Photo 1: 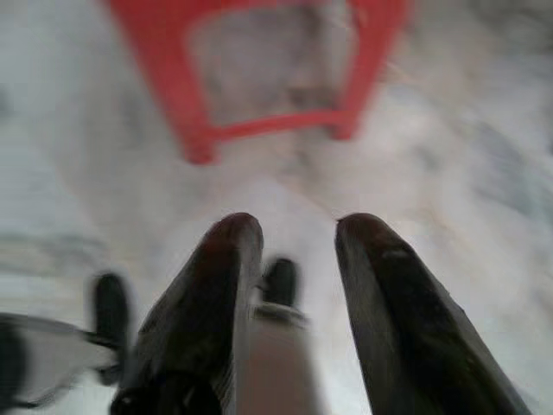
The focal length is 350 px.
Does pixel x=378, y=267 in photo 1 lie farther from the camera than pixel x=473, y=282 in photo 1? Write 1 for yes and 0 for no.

0

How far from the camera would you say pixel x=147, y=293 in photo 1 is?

Looks like 64.3 centimetres.

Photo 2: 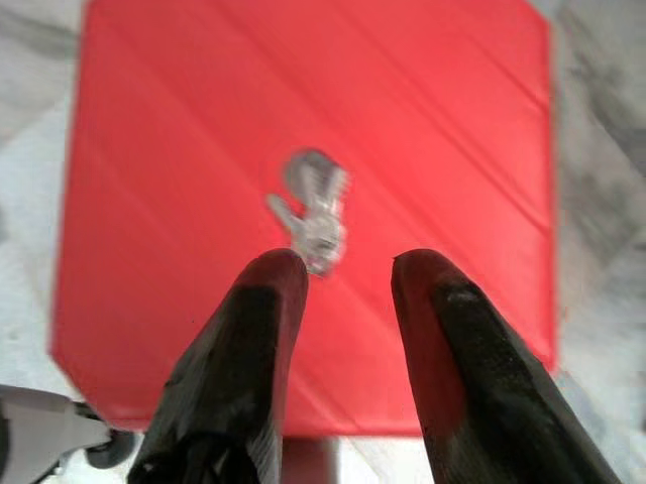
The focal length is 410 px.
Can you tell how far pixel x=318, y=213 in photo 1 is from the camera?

Close to 64.8 centimetres.

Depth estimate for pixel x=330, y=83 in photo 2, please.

I'd estimate 21.3 centimetres.

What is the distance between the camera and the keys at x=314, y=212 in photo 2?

Estimated at 20.1 centimetres.

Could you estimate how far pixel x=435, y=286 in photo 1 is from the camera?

6.5 centimetres, roughly.

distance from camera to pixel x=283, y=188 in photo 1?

Estimated at 65.5 centimetres.

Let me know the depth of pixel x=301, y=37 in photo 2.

Pixel x=301, y=37 in photo 2 sits about 21.7 centimetres away.

